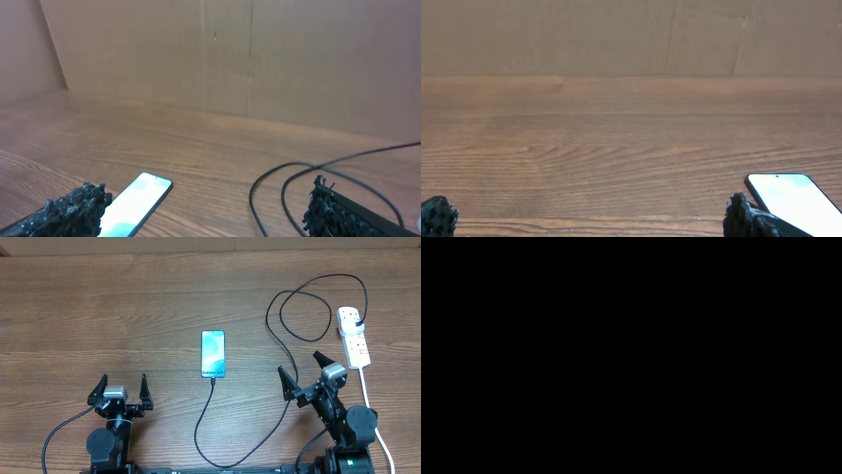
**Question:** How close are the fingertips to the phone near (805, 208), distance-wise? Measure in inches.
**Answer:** Distance from the fingertips to the phone near (805, 208): 12.5 inches.

